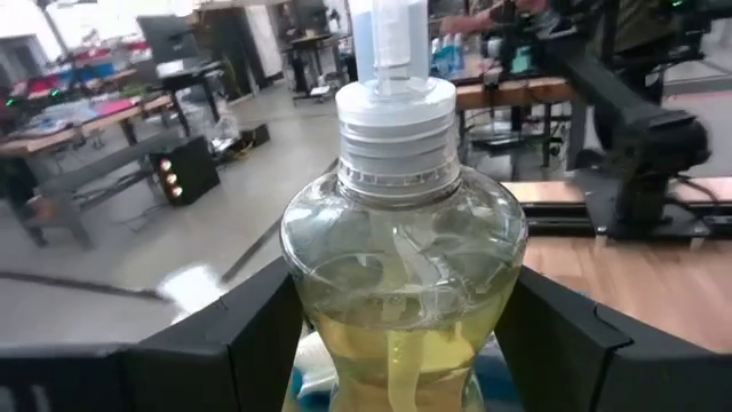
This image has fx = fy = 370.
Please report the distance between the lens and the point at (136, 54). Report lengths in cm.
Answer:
369.6 cm
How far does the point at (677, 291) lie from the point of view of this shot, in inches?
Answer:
16.7 in
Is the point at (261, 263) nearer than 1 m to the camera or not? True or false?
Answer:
false
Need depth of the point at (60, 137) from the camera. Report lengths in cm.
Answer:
269.6 cm
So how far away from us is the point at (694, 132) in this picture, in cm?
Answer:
44.2 cm
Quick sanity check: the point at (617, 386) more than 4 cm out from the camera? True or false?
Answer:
true
